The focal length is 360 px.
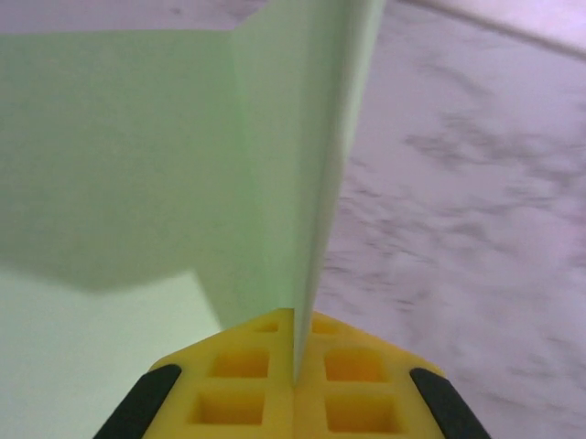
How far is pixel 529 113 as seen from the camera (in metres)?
0.386

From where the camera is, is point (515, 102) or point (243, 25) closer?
point (243, 25)

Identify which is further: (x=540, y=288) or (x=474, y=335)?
(x=540, y=288)

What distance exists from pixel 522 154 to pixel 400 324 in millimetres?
230

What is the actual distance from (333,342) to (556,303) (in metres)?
0.352

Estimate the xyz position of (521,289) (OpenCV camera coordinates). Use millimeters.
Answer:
(208, 65, 322)

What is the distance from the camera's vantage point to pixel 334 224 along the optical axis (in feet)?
0.953

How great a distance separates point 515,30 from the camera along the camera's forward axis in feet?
1.367

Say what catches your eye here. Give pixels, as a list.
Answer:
- folded green paper [129,155]

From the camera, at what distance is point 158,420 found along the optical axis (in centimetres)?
5.0

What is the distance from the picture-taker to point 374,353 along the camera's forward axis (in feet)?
0.225

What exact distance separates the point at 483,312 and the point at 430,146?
6.13 inches

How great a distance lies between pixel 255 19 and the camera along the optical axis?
31.8 centimetres

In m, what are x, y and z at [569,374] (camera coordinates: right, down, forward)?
(0.243, 0.137, 0.311)

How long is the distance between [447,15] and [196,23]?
27.5 cm

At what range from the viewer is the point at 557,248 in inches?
13.63

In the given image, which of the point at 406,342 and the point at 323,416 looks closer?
the point at 323,416

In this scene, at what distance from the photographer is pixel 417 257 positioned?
0.992 ft
